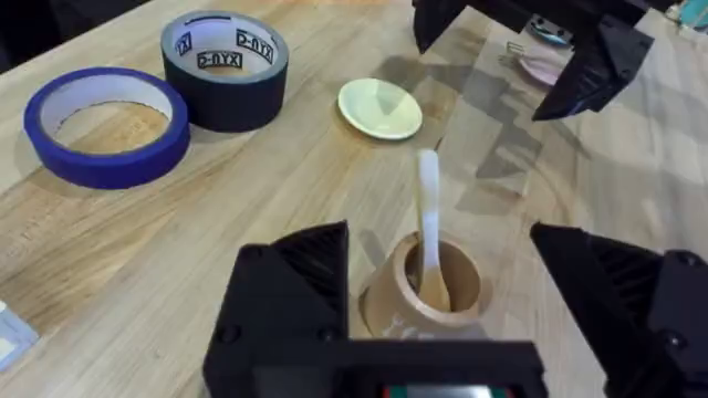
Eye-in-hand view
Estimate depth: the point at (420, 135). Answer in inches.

Approximately 14.7 inches.

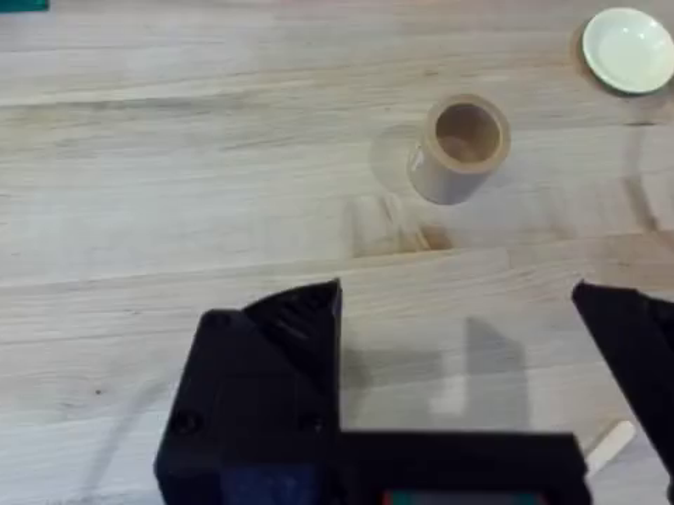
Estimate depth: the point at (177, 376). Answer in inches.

Approximately 13.4 inches.

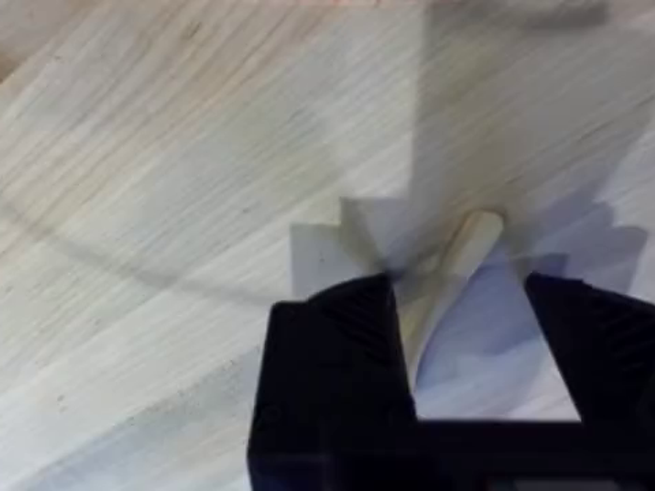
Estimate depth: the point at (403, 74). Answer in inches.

Approximately 6.5 inches.

